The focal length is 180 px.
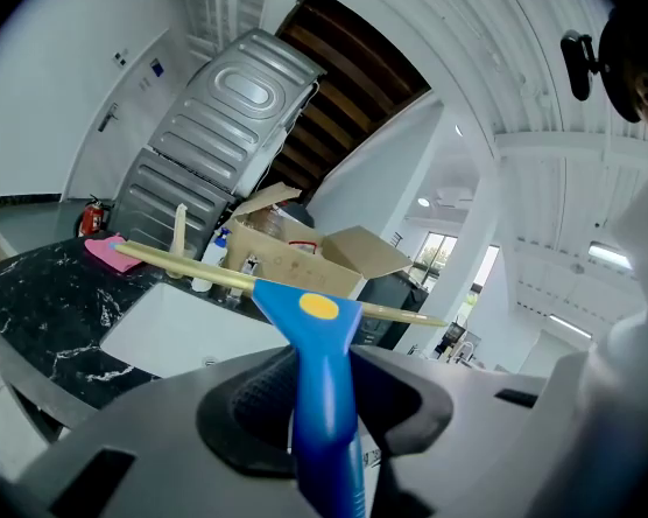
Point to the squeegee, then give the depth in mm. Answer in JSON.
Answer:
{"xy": [314, 322], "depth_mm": 117}

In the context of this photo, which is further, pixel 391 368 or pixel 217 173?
pixel 217 173

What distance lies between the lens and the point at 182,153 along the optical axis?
554mm

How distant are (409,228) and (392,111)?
522.8cm

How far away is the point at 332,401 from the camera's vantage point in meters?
0.084

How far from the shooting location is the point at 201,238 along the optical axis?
0.689 meters

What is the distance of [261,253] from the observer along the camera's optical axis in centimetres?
56.5

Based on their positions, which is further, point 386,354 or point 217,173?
point 217,173

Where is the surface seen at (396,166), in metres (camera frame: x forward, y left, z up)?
(1.191, -0.552, 0.701)

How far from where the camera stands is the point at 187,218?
0.642 m

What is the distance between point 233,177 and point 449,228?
6.317 m

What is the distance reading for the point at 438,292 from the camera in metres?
1.346

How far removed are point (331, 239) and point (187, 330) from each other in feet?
2.992

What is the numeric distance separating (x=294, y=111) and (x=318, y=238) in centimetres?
77.7

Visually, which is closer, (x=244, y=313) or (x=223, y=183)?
(x=244, y=313)

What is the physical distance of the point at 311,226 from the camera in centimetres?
161.3

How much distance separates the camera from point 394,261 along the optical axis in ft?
2.569

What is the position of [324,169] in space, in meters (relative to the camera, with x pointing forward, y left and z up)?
(2.088, -0.012, 1.132)
